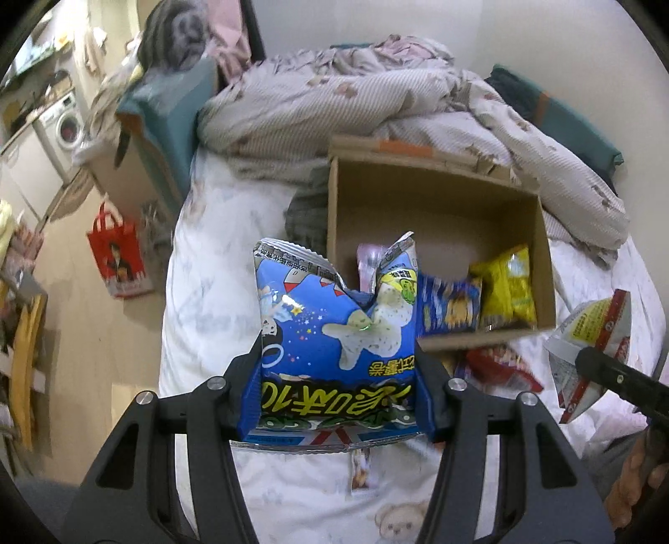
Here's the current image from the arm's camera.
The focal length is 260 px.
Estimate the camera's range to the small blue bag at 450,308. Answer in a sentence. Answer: The camera sees the small blue bag at 450,308 at a depth of 29.5 cm.
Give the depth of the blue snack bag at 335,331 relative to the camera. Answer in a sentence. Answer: The picture puts the blue snack bag at 335,331 at a depth of 8.6 cm.
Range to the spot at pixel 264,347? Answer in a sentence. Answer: From the look of it, the spot at pixel 264,347 is 8.5 cm from the camera.
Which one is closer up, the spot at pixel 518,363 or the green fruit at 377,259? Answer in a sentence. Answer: I can't answer that: there isn't a green fruit in the photo.
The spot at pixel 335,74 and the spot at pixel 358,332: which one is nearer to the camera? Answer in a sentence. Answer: Of the spot at pixel 335,74 and the spot at pixel 358,332, nearest the camera position is the spot at pixel 358,332.
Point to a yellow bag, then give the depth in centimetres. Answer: 508,289, 27.5 cm
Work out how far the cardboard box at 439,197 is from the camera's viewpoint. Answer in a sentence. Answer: The estimated depth of the cardboard box at 439,197 from the camera is 30.4 cm.
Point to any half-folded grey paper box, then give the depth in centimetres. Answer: I can't tell, because I don't see any half-folded grey paper box.
